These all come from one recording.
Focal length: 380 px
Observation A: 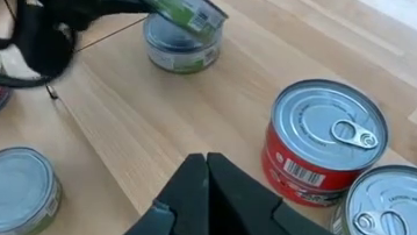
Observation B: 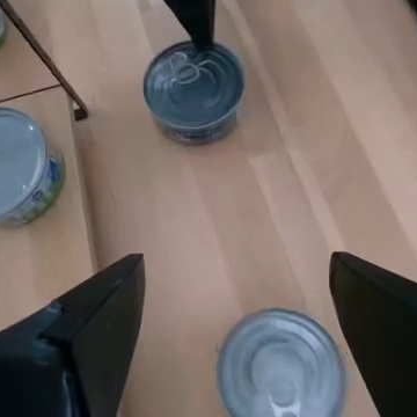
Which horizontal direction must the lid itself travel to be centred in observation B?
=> left
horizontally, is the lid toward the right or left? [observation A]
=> right
